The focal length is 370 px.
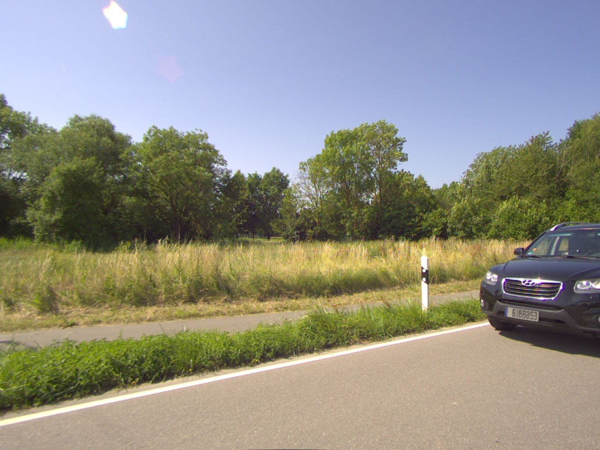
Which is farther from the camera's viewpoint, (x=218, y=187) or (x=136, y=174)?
(x=218, y=187)

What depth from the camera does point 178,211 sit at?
40.9 meters

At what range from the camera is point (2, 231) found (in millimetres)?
33637

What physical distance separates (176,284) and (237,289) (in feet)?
5.08

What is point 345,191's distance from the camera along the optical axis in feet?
159

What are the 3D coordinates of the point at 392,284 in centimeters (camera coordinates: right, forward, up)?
(288, 1167, -180)

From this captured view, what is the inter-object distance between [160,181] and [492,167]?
3979 cm

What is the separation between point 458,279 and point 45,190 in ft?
99.8

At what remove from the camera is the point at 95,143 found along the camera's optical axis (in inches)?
1391

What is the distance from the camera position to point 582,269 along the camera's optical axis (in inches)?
199

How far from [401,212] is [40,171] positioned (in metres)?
37.6

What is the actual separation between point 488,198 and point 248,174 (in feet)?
149

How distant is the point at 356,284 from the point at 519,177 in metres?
41.2

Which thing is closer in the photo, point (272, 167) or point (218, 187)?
point (218, 187)

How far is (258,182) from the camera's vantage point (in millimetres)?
77790

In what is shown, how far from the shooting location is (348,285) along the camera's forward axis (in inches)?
431

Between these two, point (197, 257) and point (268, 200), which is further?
point (268, 200)

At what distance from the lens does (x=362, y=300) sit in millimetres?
9859

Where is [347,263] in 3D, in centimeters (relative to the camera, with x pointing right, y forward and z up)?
(146, 1151, -117)

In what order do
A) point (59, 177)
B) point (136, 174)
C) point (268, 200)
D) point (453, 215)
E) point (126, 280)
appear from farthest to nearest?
point (268, 200)
point (453, 215)
point (136, 174)
point (59, 177)
point (126, 280)

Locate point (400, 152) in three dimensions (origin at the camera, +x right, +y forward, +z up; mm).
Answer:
(13640, 50685, 9450)

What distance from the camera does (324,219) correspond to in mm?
49558

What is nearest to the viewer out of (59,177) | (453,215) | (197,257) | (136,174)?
(197,257)
